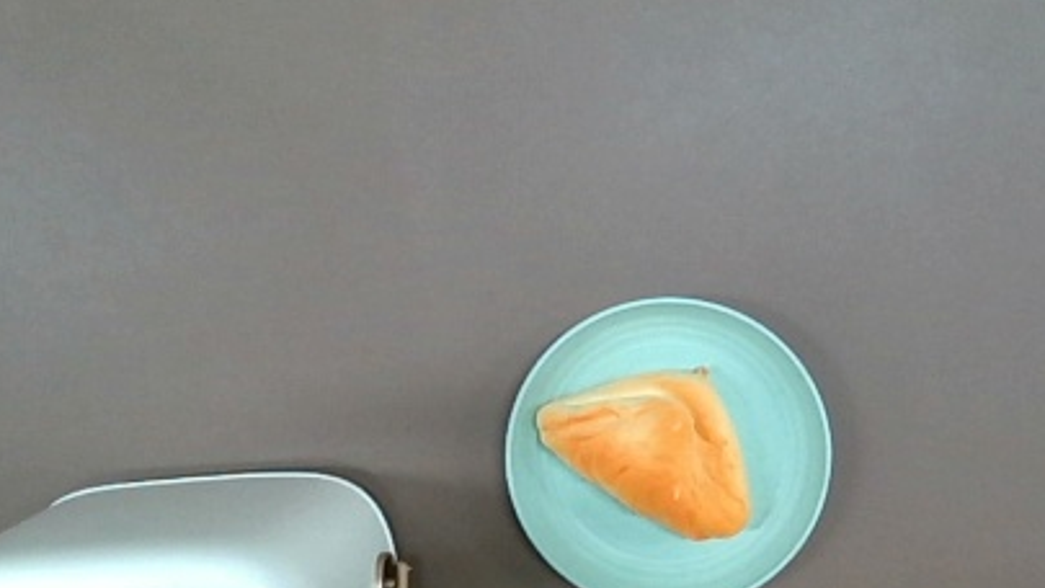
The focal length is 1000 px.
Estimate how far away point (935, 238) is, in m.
0.603
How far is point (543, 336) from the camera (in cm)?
61.7
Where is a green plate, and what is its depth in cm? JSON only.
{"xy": [615, 553], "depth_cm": 63.3}
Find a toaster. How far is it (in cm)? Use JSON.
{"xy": [282, 566], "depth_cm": 50.3}
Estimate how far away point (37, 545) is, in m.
0.522
